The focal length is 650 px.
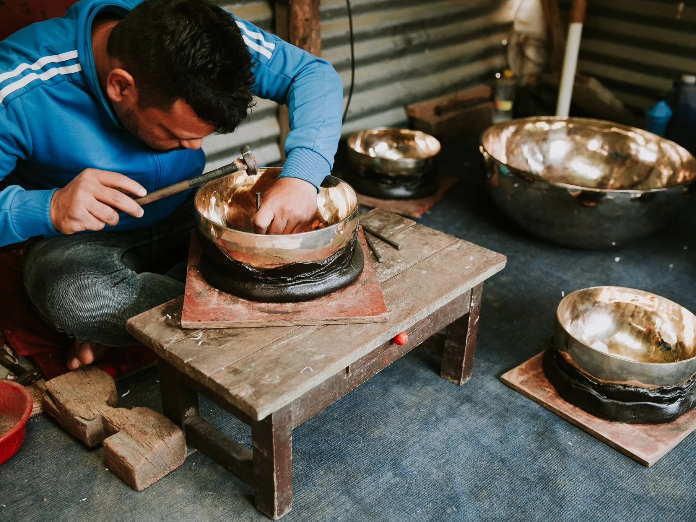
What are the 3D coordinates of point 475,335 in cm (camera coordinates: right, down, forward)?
(44, 26, 226)

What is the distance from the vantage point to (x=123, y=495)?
1.85m

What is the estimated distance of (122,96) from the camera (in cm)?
184

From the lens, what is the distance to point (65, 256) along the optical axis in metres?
2.08

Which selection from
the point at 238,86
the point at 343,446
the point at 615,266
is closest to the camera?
the point at 238,86

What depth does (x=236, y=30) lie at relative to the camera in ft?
5.61

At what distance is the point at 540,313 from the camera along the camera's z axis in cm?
275

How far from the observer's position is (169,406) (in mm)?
1925

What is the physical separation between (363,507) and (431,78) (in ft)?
11.1

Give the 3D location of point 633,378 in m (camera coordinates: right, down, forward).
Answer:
(0.88, 0.36, 2.00)

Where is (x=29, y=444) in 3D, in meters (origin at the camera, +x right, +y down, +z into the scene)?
(-0.97, 0.56, 2.01)

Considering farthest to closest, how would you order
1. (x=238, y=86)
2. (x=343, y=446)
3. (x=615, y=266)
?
(x=615, y=266), (x=343, y=446), (x=238, y=86)

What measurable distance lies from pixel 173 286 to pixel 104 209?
1.57 feet

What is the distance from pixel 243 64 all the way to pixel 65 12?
48.8 inches

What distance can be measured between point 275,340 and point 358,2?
2768 millimetres

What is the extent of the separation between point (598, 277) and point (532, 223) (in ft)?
1.30

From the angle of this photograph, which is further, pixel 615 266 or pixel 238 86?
pixel 615 266

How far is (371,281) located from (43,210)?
91 cm

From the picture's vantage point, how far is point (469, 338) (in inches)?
88.0

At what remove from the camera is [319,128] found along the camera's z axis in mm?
2134

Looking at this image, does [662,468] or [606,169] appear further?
[606,169]

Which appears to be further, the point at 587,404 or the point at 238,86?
the point at 587,404

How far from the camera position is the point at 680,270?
310 centimetres
